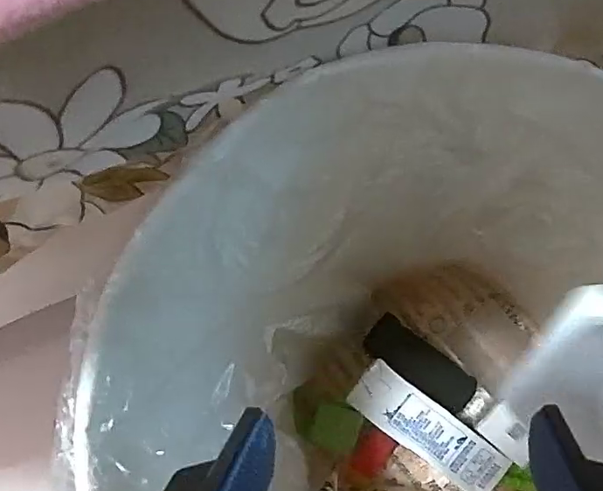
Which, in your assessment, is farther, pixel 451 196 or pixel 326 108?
pixel 451 196

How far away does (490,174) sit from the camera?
19.7cm

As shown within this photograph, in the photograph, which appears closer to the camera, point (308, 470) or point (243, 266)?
point (243, 266)

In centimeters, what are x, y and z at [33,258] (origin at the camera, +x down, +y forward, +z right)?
(0.3, 17.6, -9.7)

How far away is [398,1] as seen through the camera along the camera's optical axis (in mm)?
116

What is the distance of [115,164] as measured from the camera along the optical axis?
13.7 cm

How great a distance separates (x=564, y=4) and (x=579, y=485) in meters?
0.116

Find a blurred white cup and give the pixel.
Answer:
[593, 371]

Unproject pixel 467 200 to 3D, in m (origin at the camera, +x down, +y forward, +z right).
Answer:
(-0.021, 0.231, 0.074)

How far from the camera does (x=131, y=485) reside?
13.9cm

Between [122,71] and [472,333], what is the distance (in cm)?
34.2

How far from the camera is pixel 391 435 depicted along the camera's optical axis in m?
0.339

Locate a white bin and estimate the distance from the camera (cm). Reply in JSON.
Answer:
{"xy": [191, 336], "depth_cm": 17.1}

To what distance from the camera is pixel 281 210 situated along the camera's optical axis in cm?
18.0

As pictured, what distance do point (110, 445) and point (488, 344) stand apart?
0.307 metres

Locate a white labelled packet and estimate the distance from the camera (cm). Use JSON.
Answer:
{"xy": [436, 437], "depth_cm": 33.3}

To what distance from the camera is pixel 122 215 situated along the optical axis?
0.170 metres

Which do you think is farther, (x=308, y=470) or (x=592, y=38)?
(x=308, y=470)

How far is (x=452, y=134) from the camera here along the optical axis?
0.171 metres

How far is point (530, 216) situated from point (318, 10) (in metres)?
0.158
